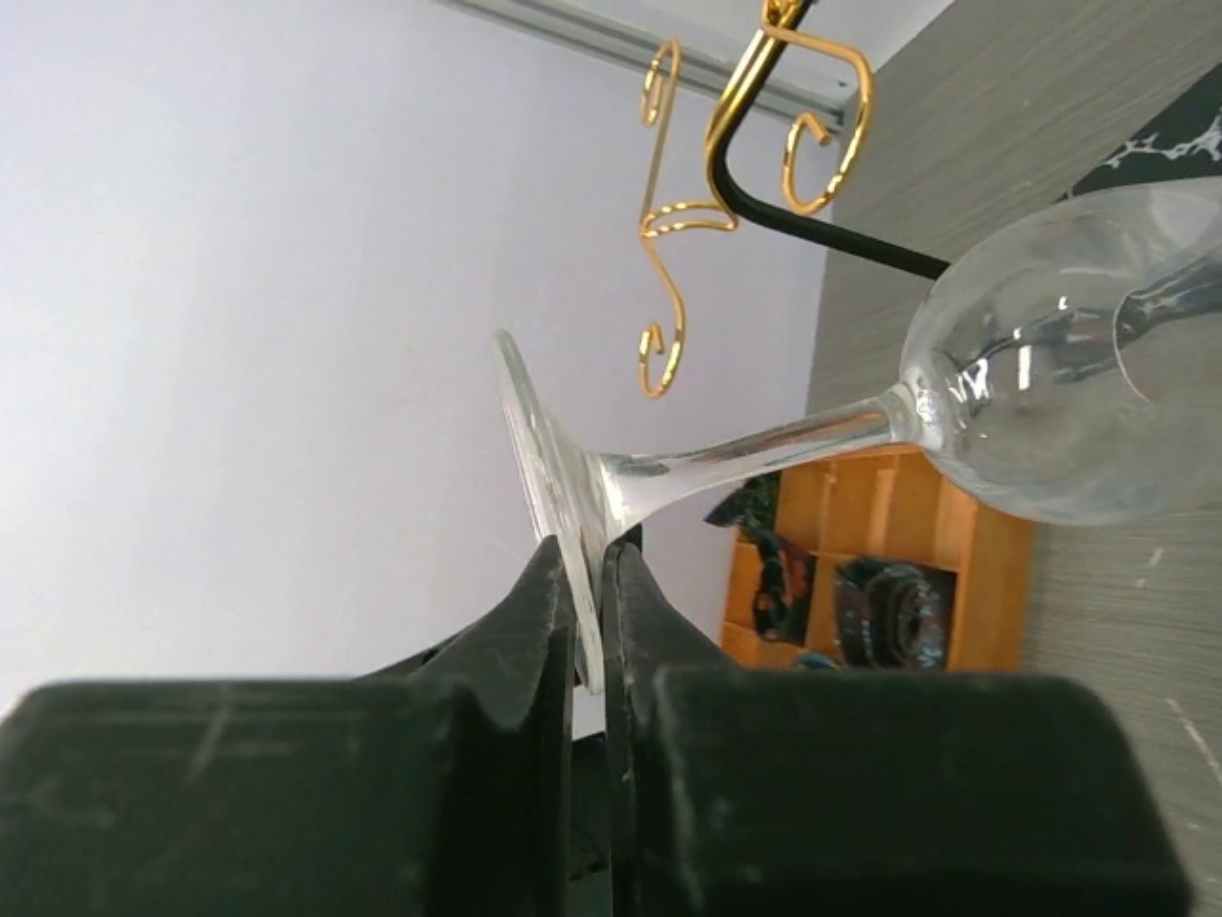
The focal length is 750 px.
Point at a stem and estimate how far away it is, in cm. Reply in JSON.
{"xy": [642, 482], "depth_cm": 14.0}
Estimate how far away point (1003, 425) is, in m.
0.138
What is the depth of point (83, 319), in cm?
67.5
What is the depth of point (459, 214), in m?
0.770
